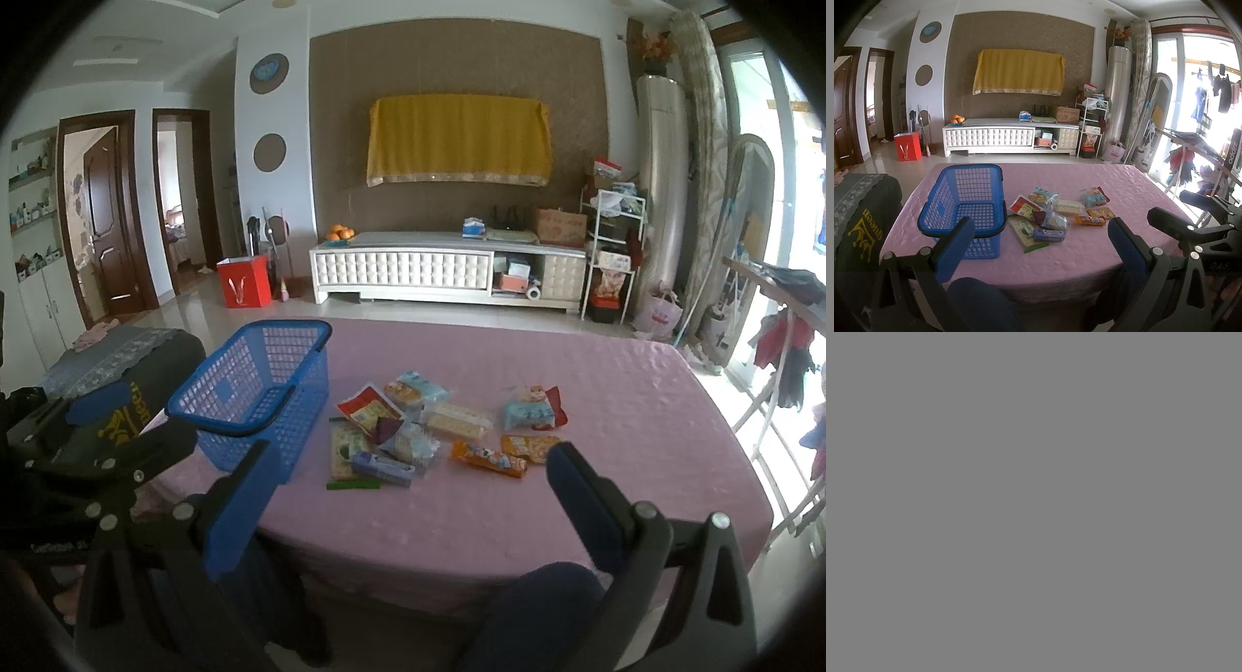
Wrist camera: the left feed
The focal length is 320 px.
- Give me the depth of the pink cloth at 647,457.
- About 0.367 m
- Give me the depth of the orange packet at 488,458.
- About 0.377 m
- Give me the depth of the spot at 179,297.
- About 2.347 m
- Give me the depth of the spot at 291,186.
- About 1.860 m
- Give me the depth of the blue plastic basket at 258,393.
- About 0.490 m
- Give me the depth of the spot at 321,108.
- About 1.591 m
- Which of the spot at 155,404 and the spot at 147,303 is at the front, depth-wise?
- The spot at 155,404
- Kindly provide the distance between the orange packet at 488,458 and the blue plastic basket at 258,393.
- About 0.379 m
